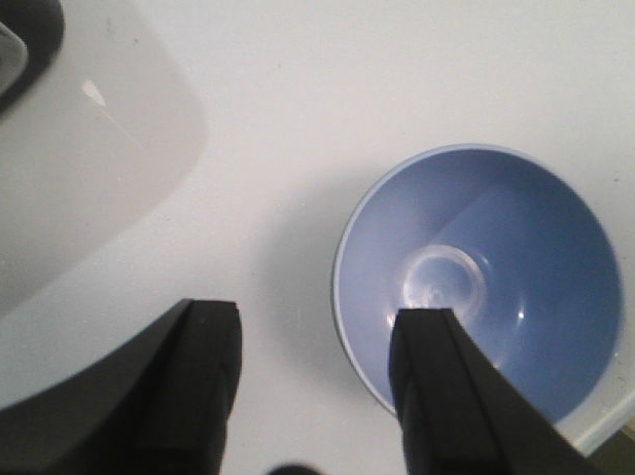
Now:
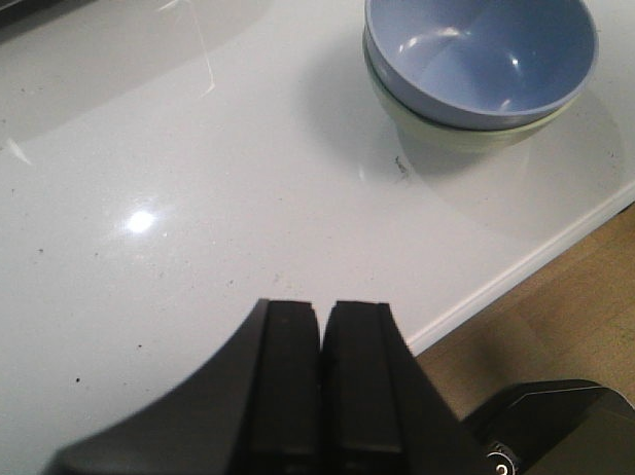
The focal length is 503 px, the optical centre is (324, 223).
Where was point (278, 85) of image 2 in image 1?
[227, 281]
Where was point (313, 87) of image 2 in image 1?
[272, 282]
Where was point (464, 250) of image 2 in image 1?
out of view
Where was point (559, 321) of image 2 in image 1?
hidden
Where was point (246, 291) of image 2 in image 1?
out of view
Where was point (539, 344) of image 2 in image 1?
hidden
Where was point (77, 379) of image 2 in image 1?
out of view
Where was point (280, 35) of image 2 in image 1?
[223, 201]
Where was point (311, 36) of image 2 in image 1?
[263, 201]
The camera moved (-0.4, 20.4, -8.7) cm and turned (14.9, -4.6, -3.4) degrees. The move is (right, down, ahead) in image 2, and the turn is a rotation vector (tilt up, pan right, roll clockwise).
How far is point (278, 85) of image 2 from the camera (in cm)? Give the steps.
Match in image 1: (227, 281)
Lens distortion: small
With the camera's turn undone = (227, 281) rotated by (-14.9, 4.6, 3.4) degrees = (256, 414)
Parallax in y = 414 - 85 = 329 px
Pixels from centre = 414 - 223 = 191 px
Depth = (focal length · move down - pixels from centre · move ahead) / parallax = (503 · 20.4 - 191 · (-8.7)) / 329 = (10261.2 - (-1661.7)) / 329 = 11922.9 / 329 = 36.2 cm
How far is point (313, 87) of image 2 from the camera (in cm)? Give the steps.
Match in image 1: (272, 282)
Lens distortion: small
With the camera's turn undone = (272, 282) rotated by (-14.9, 4.6, 3.4) degrees = (303, 419)
Parallax in y = 419 - 87 = 332 px
Pixels from centre = 419 - 223 = 196 px
Depth = (focal length · move down - pixels from centre · move ahead) / parallax = (503 · 20.4 - 196 · (-8.7)) / 332 = (10261.2 - (-1705.2)) / 332 = 11966.4 / 332 = 36.0 cm
